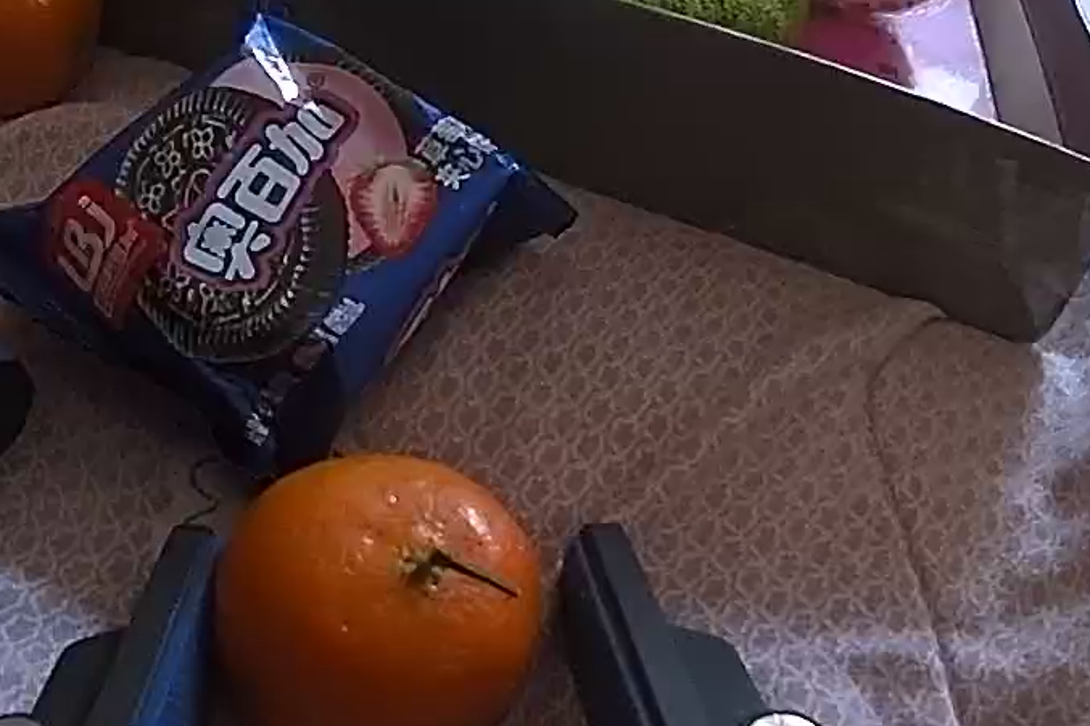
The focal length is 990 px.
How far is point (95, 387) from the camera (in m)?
0.141
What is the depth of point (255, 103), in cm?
14.2
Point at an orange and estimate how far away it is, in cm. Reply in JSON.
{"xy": [382, 630], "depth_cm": 9.5}
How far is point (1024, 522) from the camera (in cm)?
12.5
